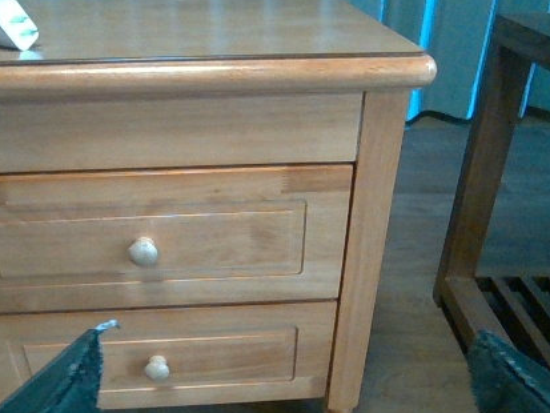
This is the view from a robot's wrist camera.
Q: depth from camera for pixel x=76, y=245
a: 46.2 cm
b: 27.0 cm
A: a: 46.2 cm
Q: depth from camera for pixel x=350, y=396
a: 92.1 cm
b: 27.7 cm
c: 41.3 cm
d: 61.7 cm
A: d: 61.7 cm
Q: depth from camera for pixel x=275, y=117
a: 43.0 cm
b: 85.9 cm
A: a: 43.0 cm
